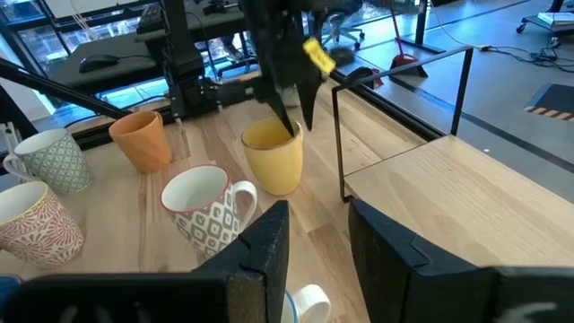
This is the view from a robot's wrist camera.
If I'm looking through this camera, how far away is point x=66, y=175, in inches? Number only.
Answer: 20.7
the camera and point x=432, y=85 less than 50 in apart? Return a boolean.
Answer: false
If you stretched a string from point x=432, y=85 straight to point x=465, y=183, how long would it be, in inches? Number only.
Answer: 95.4
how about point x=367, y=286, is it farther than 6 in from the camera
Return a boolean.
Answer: false
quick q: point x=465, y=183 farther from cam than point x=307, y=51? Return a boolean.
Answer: true
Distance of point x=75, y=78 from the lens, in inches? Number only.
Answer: 36.5
